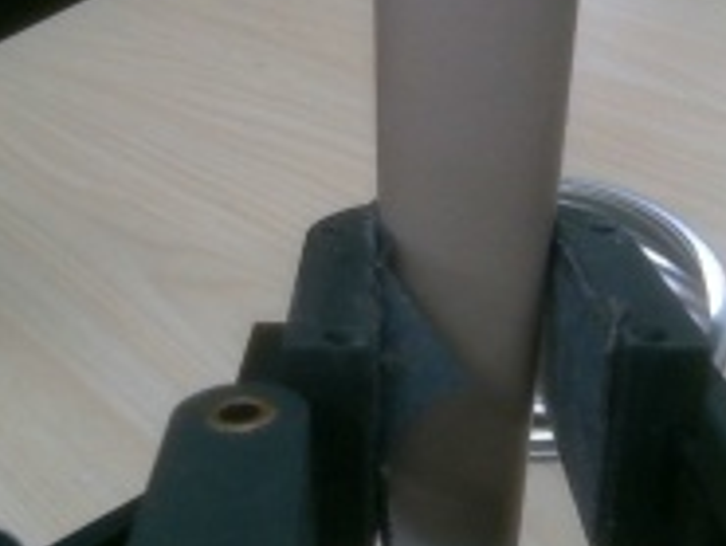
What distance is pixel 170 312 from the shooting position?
35.3cm

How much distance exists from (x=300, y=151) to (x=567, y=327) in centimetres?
33.9

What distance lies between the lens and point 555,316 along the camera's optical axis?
9.5 cm

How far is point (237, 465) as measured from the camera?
0.064 m

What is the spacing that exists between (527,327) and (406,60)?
33mm

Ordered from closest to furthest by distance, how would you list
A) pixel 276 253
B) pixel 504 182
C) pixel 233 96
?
pixel 504 182 → pixel 276 253 → pixel 233 96

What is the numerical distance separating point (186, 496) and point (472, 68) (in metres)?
0.047

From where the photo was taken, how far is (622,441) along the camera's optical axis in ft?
0.247

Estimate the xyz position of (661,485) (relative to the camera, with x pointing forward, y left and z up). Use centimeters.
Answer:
(7.6, -2.7, -1.9)

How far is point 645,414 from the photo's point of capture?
7.4 cm

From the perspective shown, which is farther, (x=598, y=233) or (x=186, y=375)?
(x=186, y=375)

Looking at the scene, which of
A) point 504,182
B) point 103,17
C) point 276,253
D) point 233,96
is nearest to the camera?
point 504,182

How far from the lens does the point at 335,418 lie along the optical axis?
75 mm

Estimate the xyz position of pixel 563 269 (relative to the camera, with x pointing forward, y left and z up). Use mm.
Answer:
(91, -22, 0)

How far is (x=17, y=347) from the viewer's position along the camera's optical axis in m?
0.354

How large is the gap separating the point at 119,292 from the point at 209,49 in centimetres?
20.0

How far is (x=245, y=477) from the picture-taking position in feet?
0.204

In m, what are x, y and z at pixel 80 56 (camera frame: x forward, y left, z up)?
(0.530, 0.176, 0.135)

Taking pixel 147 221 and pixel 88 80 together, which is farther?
pixel 88 80

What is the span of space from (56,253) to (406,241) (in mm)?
333

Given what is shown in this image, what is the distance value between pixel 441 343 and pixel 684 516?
31 millimetres

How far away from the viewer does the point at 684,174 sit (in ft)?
1.242

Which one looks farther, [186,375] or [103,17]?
[103,17]
